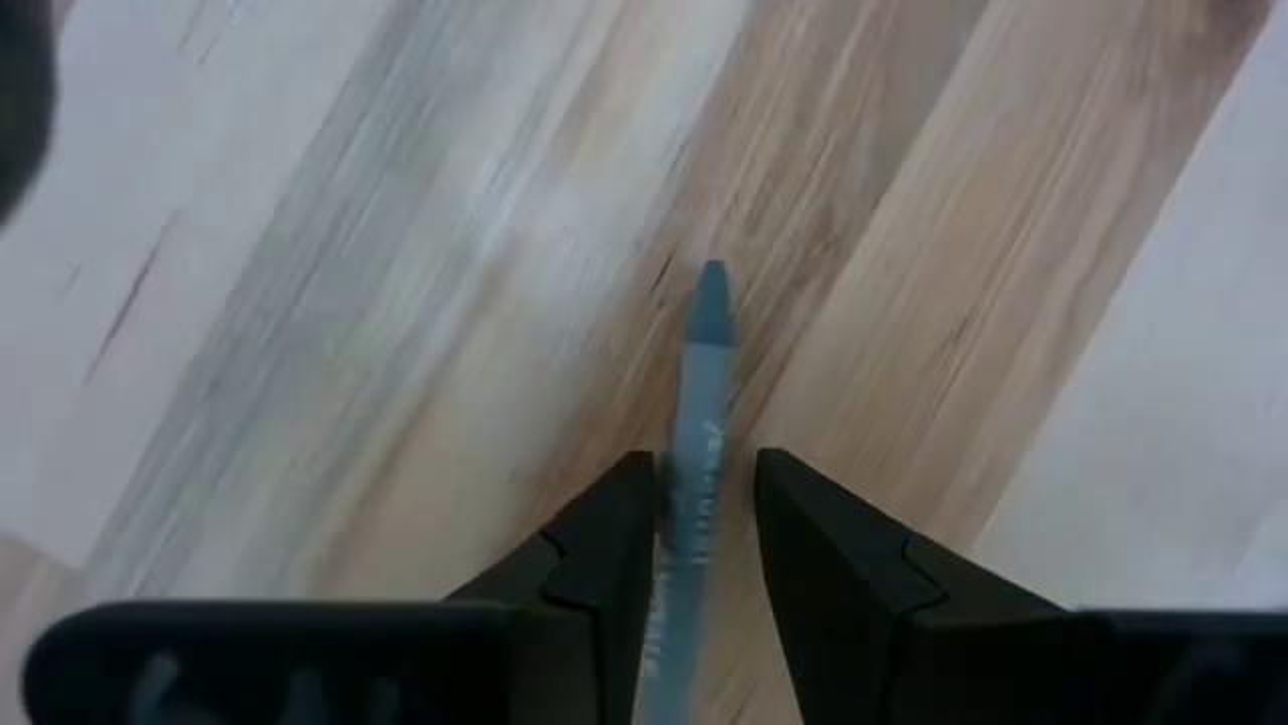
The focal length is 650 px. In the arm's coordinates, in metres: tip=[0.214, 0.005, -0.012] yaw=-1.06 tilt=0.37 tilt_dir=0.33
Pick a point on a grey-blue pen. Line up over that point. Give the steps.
Grey-blue pen: at (709, 341)
Going straight down, the gripper lands at: (708, 483)
Error right in the image ~ 0.000 m
Error up in the image ~ 0.024 m
Image right, in the arm's axes = (cos(yaw), sin(yaw)) = (cos(-1.06), sin(-1.06)) = (0.489, -0.872)
Image up, in the arm's axes = (-sin(yaw), cos(yaw)) = (0.872, 0.489)
Move = error right * image right + error up * image up = 0.000 * (0.489, -0.872) + 0.024 * (0.872, 0.489) = (0.021, 0.012) m
Target = tip + move = (0.214, 0.005) + (0.021, 0.012) = (0.235, 0.017) m
Length of the move = sqrt(0.021**2 + 0.012**2) = 0.024 m
Lined up before the move (within 0.02 m)? 0.024 >= 0.02, so no
